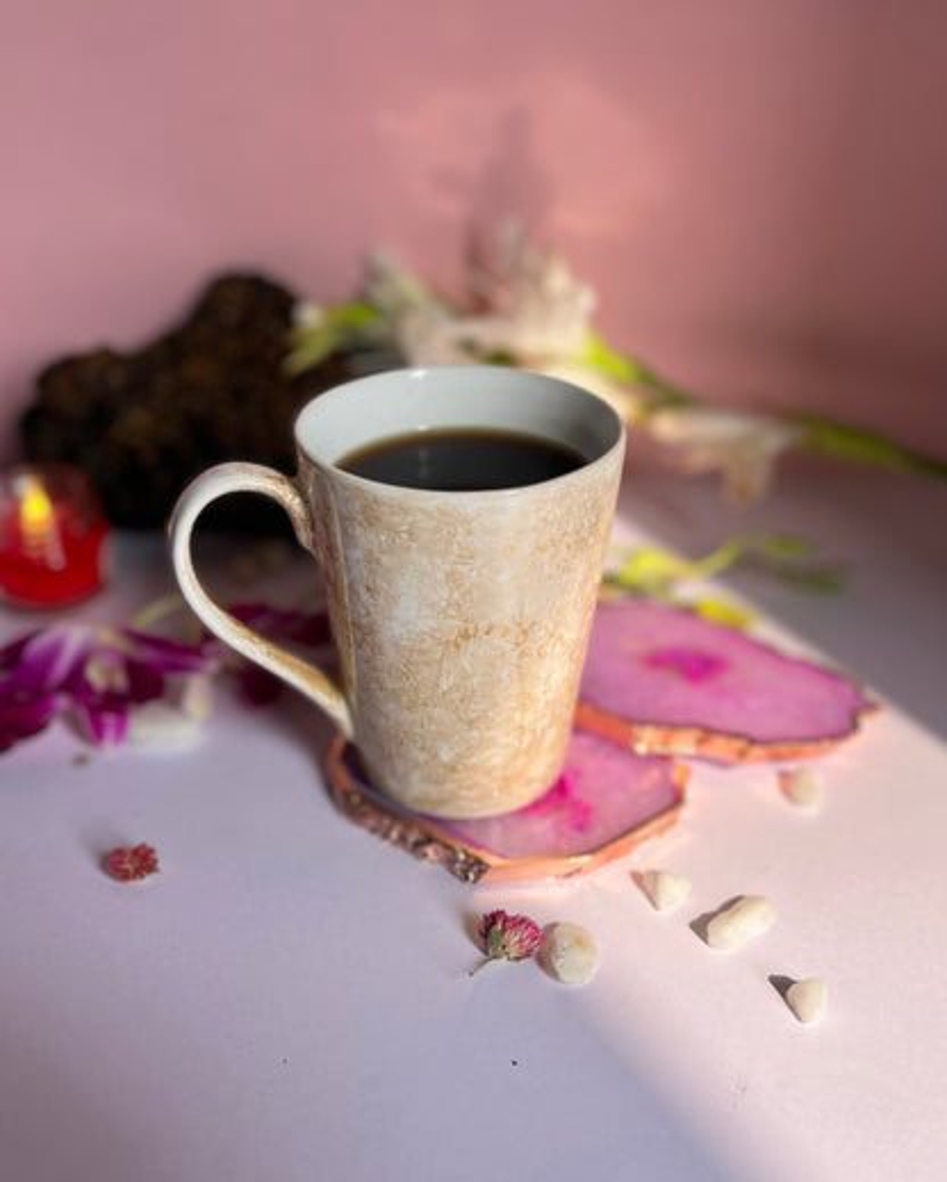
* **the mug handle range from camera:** 49.8cm.
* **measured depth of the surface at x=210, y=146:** 66.4cm.
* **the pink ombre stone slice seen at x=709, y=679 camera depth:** 57.1cm.
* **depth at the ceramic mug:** 46.7cm.
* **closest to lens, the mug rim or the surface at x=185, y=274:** The mug rim.
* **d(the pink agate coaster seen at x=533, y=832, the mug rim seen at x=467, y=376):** 13.2cm.
